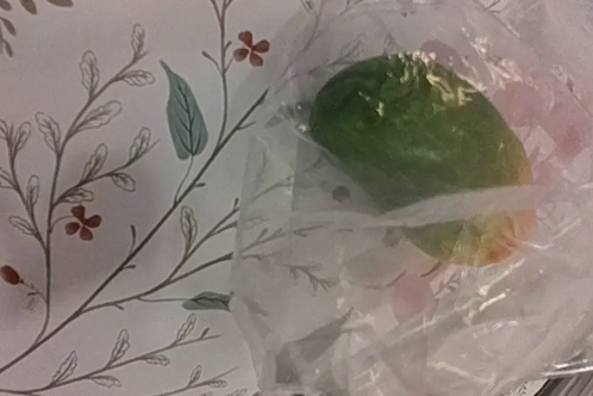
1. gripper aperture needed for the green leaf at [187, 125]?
Roughly 1.1 centimetres.
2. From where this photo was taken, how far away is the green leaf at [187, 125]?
I'd estimate 13.7 centimetres.
